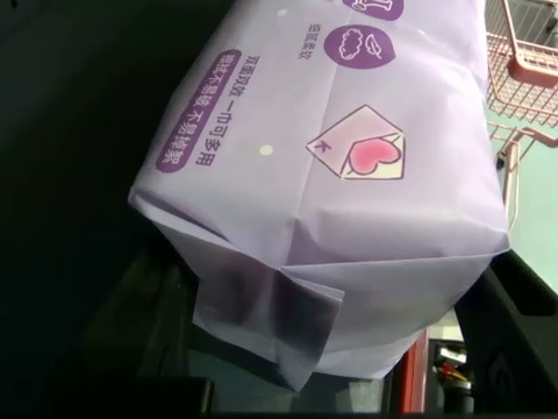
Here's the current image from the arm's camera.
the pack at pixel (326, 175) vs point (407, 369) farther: point (407, 369)
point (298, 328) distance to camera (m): 0.10
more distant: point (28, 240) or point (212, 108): point (28, 240)
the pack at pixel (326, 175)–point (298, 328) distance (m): 0.04
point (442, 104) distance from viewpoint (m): 0.10
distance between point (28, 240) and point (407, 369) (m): 0.18
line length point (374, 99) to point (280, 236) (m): 0.05
